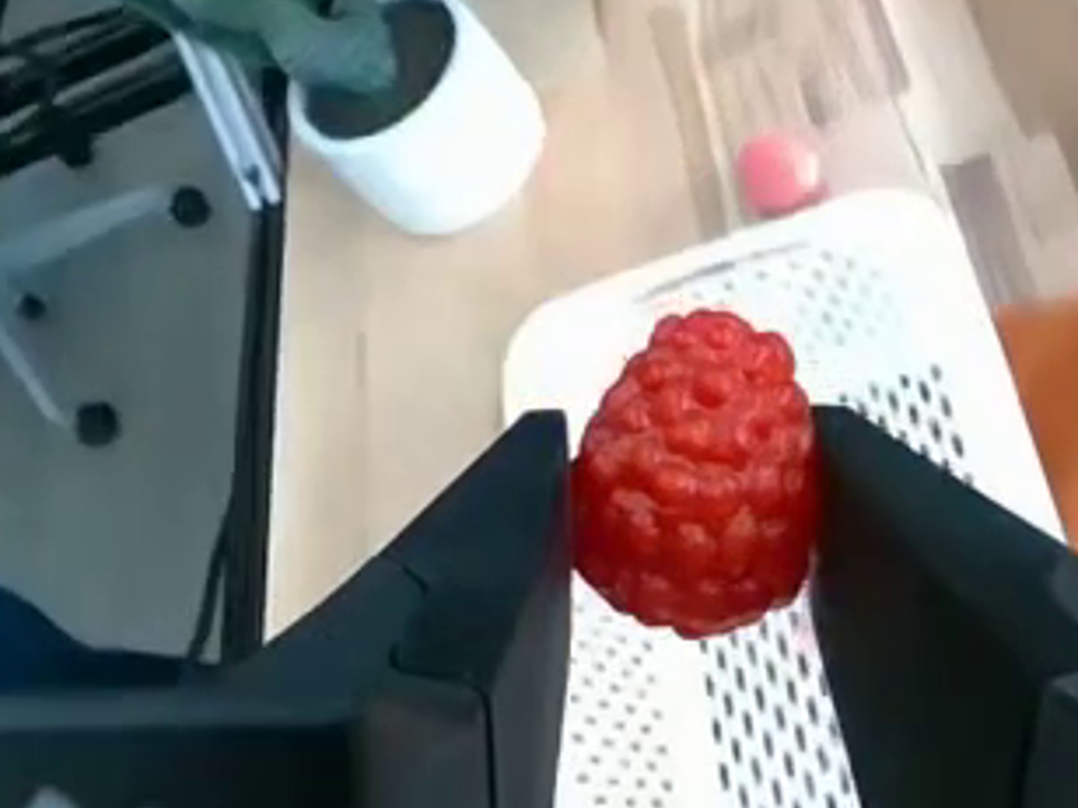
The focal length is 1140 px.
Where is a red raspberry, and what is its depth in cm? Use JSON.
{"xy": [698, 473], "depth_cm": 9.4}
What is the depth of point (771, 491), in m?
0.094
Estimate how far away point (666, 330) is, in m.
0.105
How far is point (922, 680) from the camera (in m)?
0.074
